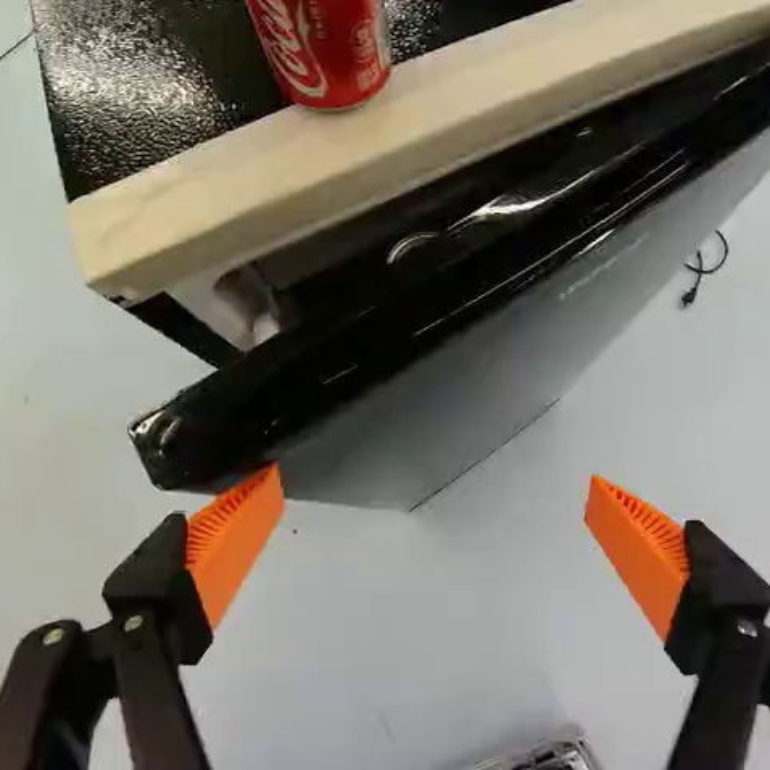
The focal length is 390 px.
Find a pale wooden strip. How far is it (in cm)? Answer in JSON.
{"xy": [440, 126], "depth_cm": 18.4}
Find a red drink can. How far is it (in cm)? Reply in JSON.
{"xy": [322, 45], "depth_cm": 16.0}
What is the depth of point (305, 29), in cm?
15.4
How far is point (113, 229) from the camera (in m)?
0.178
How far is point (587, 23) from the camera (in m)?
0.199
